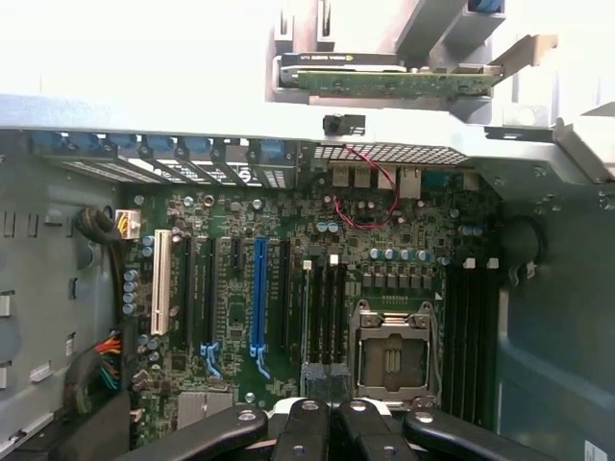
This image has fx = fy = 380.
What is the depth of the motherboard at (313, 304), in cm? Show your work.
Real size ≈ 27.5 cm
Edge pixels: (127, 315), (445, 297)
Apparent size = √((445 - 127)² + (315 - 297)²) = 319 px
Depth = focal length · real size / apparent size = 380 · 27.5 / 319 = 32.8 cm
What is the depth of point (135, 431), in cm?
31.6
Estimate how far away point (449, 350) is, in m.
0.33
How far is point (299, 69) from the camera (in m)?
0.27
